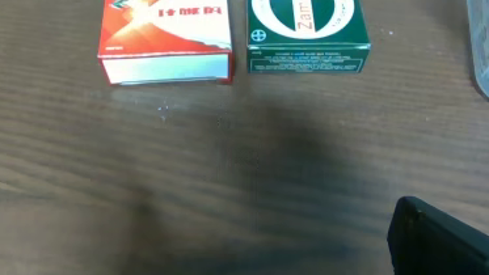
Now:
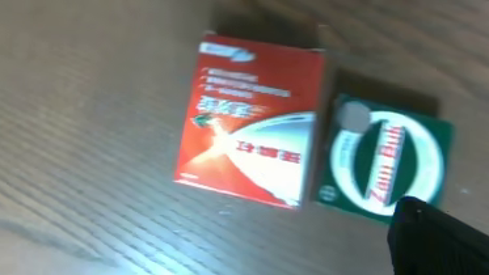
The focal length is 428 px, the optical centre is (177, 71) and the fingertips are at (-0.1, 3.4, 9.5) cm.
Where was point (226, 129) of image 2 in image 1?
[145, 4]
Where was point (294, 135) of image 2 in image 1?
out of view
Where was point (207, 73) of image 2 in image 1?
out of view
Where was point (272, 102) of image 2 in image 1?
out of view
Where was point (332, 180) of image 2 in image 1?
[258, 24]
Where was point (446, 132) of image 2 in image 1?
out of view
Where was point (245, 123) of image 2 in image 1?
out of view
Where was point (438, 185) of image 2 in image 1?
[356, 4]
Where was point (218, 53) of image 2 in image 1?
out of view
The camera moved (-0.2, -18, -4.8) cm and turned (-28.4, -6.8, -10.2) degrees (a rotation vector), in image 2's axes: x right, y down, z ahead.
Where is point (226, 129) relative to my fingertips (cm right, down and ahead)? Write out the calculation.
Match in image 1: (145, 4)
Lens distortion: small
With the camera's turn undone = (145, 4) rotated by (28.4, 6.8, 10.2) degrees = (233, -255)
Shift in y = -255 - 129 = -384 px
Pixels from centre = -255 - 71 = -326 px
Depth = (focal length * move down - pixels from centre * move ahead) / shift = (428 * (-18) - (-326) * (-4.8)) / (-384) = (-7704 - 1564.8) / (-384) = -9268.8 / (-384) = 24.1 cm
Right of the camera = (x - centre x) * depth / focal length = (226 - 177) * 24.1 / 428 = 2.8 cm
Down from the camera = (y - centre y) * depth / focal length = (129 - 71) * 24.1 / 428 = 3.3 cm
Offset = (right, down, depth) - fingertips = (2.8, 3.3, 24.1) - (-0.1, 3.4, 9.5) = (2.9, -0.1, 14.6) cm
Between the fingers? no
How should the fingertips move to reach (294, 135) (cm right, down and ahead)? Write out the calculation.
Match in image 1: out of view, so can't triangulate
Estimated depth ≈ 23.6 cm
Right of the camera = (x - centre x) * depth / focal length = (294 - 177) * 23.6 / 428 = 6.5 cm
Down from the camera = (y - centre y) * depth / focal length = (135 - 71) * 23.6 / 428 = 3.5 cm
Offset = (right, down, depth) - fingertips = (6.5, 3.5, 23.6) - (-0.1, 3.4, 9.5) = (6.6, 0.1, 14.1) cm
Between the fingers? no
